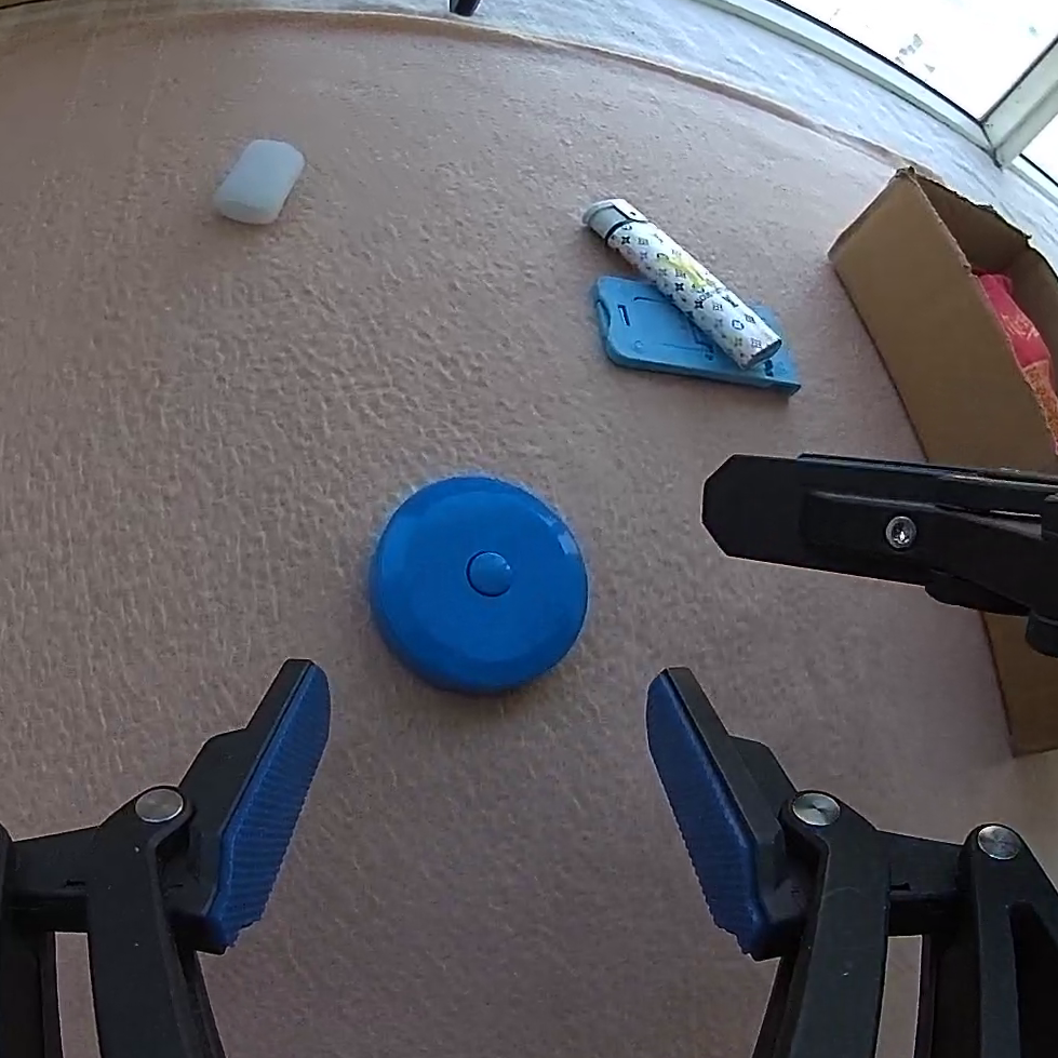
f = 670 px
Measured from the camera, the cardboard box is 235 mm away.
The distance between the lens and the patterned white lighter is 211 mm.
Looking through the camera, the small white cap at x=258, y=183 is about 178 mm away.
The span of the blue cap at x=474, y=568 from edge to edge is 49 mm.
